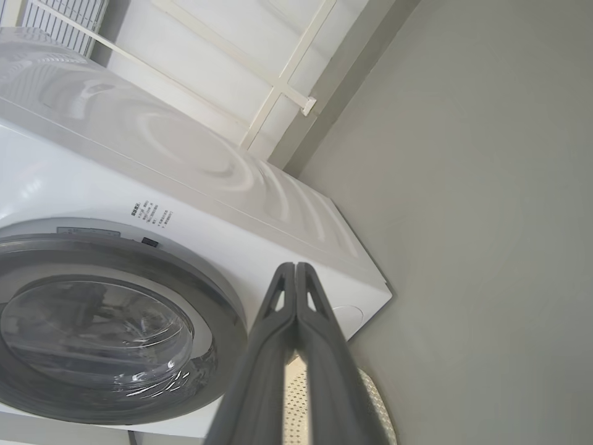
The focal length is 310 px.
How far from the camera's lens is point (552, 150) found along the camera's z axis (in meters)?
0.45

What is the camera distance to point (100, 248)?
1.150ft

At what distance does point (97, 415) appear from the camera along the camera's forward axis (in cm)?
54.5

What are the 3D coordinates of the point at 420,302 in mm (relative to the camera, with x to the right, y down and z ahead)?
(217, 141, 537)

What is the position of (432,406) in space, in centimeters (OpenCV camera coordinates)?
(20.0, 27.3, 44.8)

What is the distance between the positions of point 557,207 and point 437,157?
26.2 cm

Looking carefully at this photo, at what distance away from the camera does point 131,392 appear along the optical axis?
1.788 ft

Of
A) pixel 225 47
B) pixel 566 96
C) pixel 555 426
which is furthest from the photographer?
pixel 225 47

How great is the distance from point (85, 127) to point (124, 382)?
0.46m

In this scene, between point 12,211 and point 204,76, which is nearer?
point 12,211

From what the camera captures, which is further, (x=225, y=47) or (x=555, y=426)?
(x=225, y=47)

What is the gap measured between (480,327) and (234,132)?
1.00m

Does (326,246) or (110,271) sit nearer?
(110,271)

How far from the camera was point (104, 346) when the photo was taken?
497mm

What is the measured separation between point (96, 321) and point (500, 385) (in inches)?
23.06

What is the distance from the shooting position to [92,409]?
0.54m

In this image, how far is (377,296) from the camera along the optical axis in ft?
1.81

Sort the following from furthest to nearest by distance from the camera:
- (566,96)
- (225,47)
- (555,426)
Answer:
(225,47) → (566,96) → (555,426)

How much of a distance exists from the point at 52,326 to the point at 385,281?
0.59 metres

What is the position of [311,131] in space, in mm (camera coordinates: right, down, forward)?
(49, -328, 1093)

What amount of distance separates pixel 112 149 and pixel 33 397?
48.1 cm

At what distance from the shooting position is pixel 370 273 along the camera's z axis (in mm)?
574

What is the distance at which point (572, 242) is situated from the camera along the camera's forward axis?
382mm
